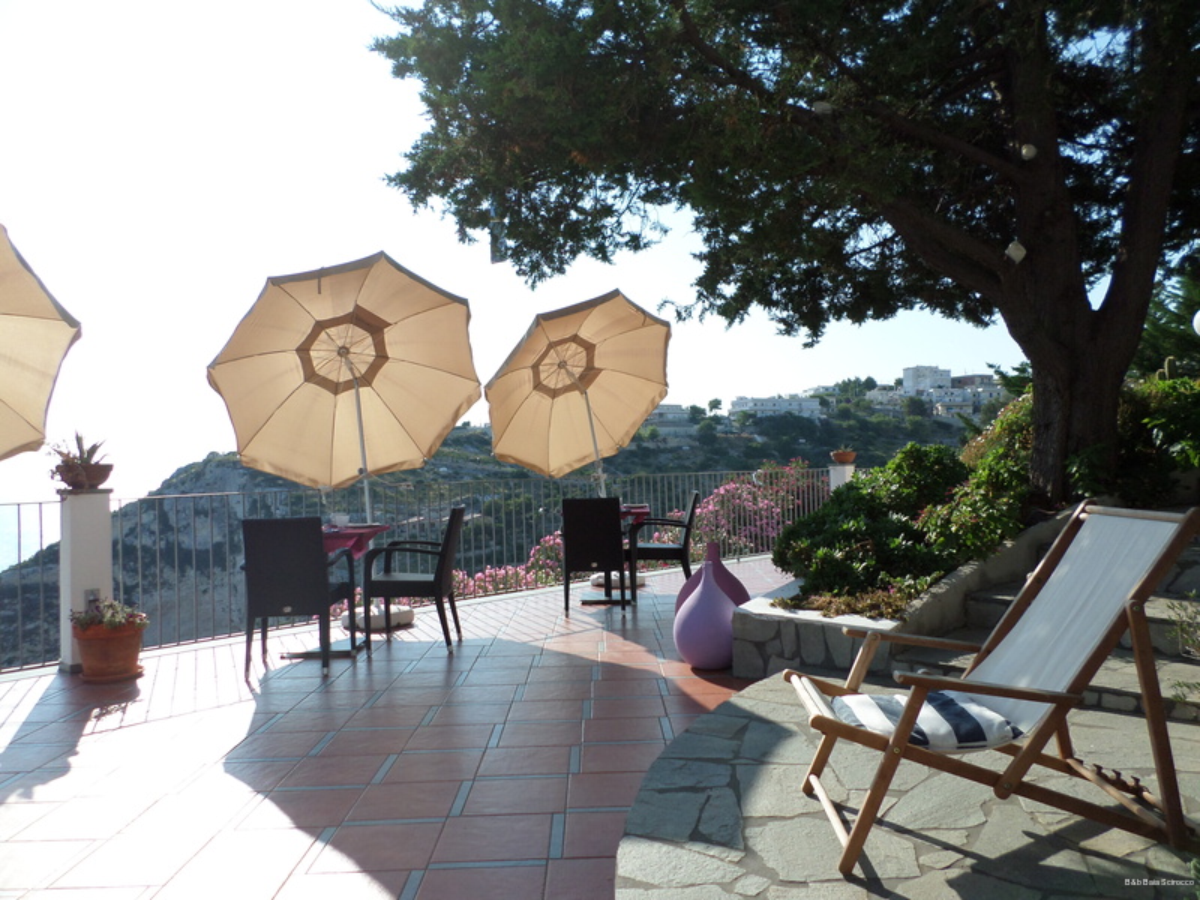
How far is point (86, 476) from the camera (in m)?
5.150
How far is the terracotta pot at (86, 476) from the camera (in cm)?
522.5
